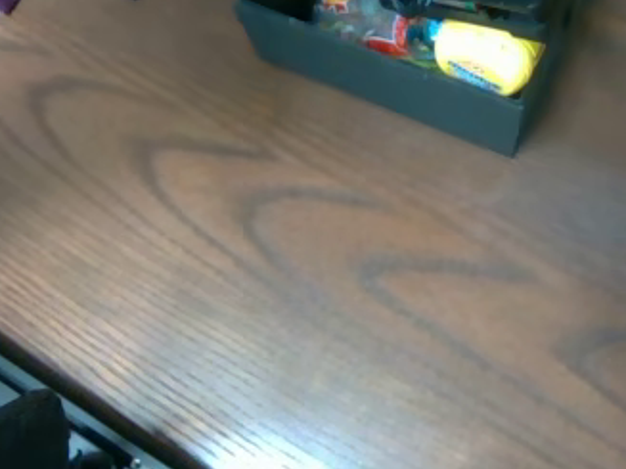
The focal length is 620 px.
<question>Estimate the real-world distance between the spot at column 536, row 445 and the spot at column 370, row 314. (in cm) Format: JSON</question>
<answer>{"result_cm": 12.7}</answer>
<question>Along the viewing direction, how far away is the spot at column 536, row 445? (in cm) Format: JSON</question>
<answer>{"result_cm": 36.3}</answer>
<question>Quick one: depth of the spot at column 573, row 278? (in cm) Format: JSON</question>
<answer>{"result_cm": 38.3}</answer>
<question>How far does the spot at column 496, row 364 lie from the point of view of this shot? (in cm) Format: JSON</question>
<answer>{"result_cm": 38.0}</answer>
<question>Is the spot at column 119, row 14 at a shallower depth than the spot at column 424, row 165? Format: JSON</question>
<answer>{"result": false}</answer>
